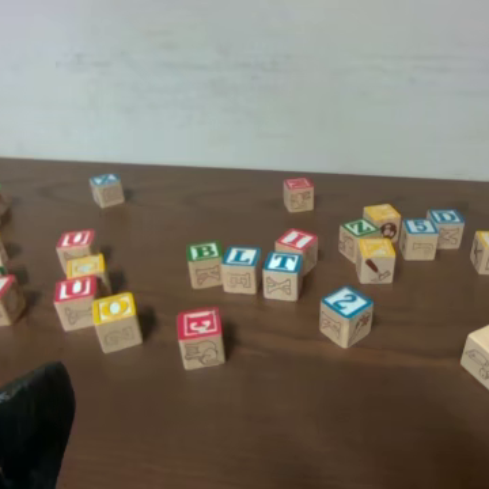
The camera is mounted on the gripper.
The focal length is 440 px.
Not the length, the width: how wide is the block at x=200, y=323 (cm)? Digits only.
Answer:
2.9
